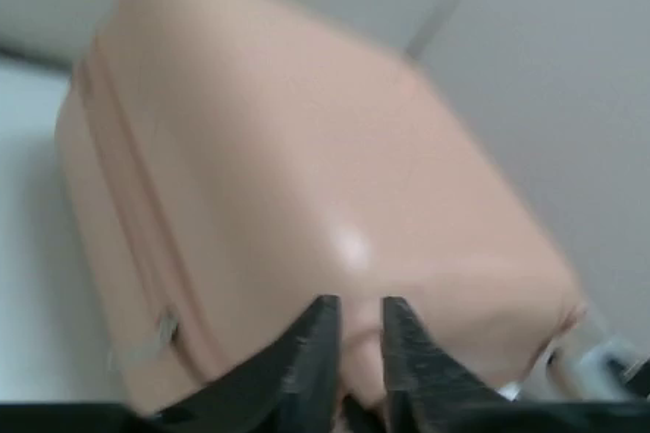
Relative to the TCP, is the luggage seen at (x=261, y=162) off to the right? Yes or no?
no
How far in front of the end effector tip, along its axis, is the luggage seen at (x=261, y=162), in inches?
6.2 in
